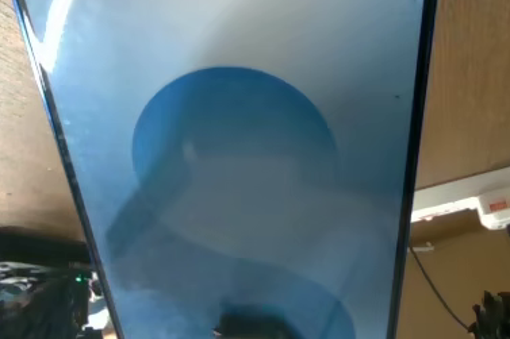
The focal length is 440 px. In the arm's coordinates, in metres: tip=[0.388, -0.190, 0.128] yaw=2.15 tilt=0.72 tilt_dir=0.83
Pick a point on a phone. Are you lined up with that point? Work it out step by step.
Phone: pixel (190, 103)
Spot straight below the gripper: (267, 243)
Error right in the picture ~ -0.010 m
Error up in the picture ~ 0.026 m
Picture right, in the arm's axes = (cos(yaw), sin(yaw)) = (cos(2.15), sin(2.15)) = (-0.547, 0.837)
Picture up, in the arm's axes = (-sin(yaw), cos(yaw)) = (-0.837, -0.547)
Move = error right * picture right + error up * picture up = -0.010 * (-0.547, 0.837) + 0.026 * (-0.837, -0.547) = (-0.016, -0.023) m
New position = tip + move = (0.388, -0.190) + (-0.016, -0.023) = (0.372, -0.213) m
Distance to move = sqrt((-0.016)**2 + (-0.023)**2) = 0.028 m
Lined up (within 0.02 m)? 0.028 >= 0.02, so no
